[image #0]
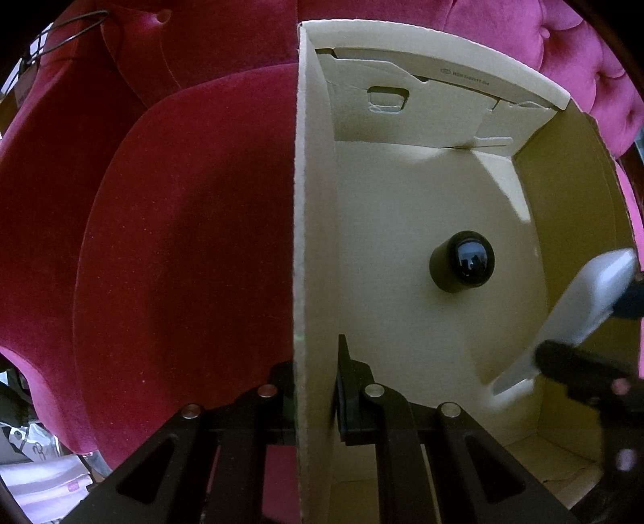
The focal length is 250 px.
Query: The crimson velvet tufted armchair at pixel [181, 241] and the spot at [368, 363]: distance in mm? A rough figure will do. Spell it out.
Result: one hundred seventy millimetres
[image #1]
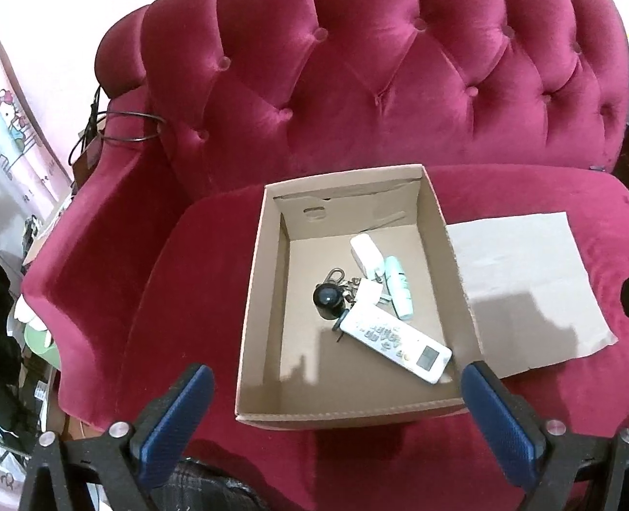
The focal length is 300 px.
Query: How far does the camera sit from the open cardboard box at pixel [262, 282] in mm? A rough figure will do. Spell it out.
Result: three hundred twenty-six millimetres
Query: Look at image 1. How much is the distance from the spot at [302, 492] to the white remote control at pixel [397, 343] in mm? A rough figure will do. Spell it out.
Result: two hundred five millimetres
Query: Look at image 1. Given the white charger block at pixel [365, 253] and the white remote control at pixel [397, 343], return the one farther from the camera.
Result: the white charger block
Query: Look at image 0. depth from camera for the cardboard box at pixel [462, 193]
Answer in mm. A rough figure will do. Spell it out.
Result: one hundred seventy-one millimetres
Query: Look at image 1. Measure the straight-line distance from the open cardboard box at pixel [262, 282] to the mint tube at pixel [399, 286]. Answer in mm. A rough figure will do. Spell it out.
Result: one hundred sixty-seven millimetres
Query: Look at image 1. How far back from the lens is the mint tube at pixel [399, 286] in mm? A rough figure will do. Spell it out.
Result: three hundred sixty millimetres
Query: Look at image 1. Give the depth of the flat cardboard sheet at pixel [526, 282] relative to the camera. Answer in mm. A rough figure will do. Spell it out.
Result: three hundred thirty-seven millimetres
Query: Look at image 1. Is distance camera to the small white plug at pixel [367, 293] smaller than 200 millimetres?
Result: no
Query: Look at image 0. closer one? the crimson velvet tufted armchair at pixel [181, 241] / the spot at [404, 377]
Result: the spot at [404, 377]
